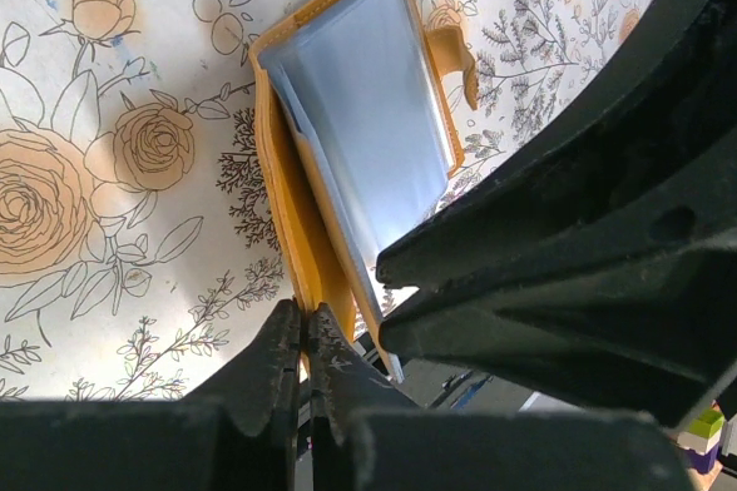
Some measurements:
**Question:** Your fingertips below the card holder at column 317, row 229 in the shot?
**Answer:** yes

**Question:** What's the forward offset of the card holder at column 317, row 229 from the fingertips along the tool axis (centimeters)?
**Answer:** 3.8 cm

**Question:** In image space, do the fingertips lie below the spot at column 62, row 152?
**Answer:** yes

